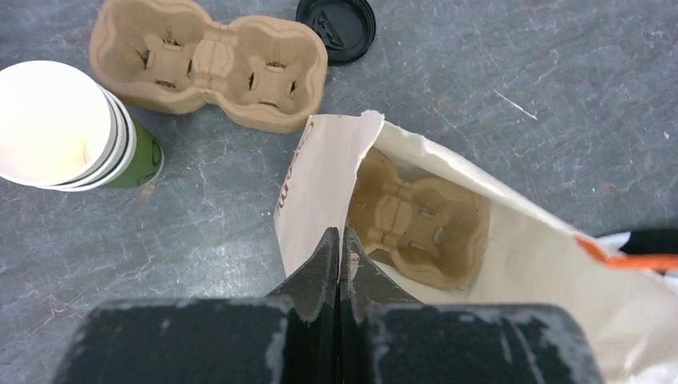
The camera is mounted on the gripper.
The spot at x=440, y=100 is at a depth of 17.1 inches.
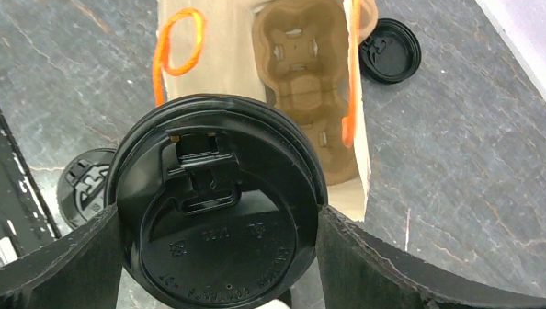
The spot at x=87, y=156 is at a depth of 14.3 inches.
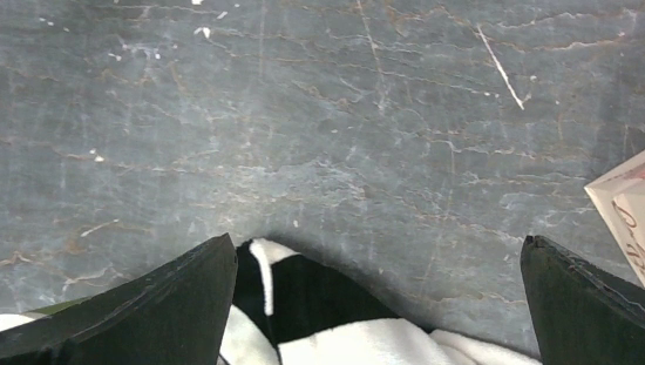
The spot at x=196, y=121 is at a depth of 15.7 inches.
